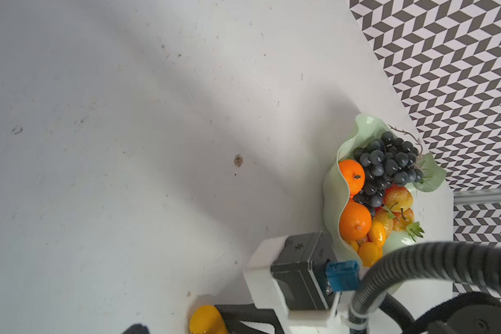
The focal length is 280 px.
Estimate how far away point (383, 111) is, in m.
0.570
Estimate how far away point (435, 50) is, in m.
0.545
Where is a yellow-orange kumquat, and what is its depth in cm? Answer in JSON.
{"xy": [208, 323], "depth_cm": 23.5}
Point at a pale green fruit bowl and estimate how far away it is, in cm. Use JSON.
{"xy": [363, 125], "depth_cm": 38.5}
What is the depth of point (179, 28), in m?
0.257
